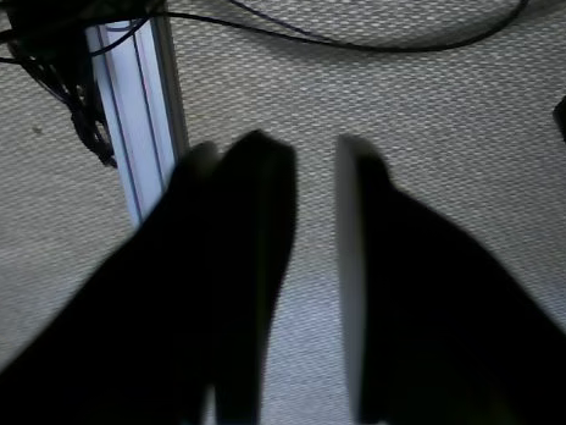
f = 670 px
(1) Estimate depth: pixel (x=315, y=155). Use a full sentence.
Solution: Pixel (x=315, y=155) lies at roughly 68.6 cm from the camera.
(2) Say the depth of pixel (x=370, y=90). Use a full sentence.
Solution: Pixel (x=370, y=90) sits 64.0 cm from the camera.
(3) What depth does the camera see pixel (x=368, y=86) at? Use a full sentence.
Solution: Pixel (x=368, y=86) is at a depth of 63.7 cm.
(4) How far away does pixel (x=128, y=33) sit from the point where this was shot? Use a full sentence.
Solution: From the look of it, pixel (x=128, y=33) is 57.4 cm from the camera.
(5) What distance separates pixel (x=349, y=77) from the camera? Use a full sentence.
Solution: The estimated depth of pixel (x=349, y=77) from the camera is 63.2 cm.
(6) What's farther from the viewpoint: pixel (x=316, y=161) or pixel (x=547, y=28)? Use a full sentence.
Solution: In this photo, of pixel (x=316, y=161) and pixel (x=547, y=28), the more distant one is pixel (x=316, y=161).
